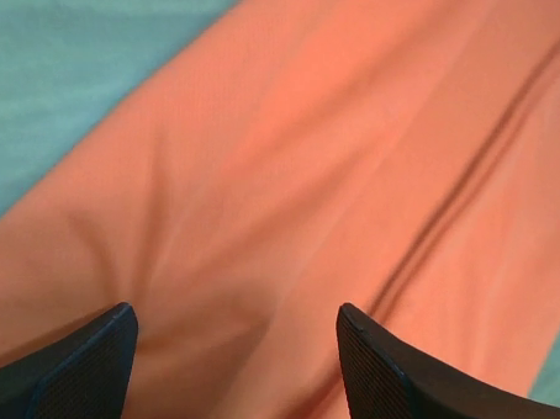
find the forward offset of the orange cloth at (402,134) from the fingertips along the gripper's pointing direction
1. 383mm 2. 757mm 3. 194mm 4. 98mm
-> 4. 98mm
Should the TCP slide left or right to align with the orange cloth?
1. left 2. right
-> 2. right
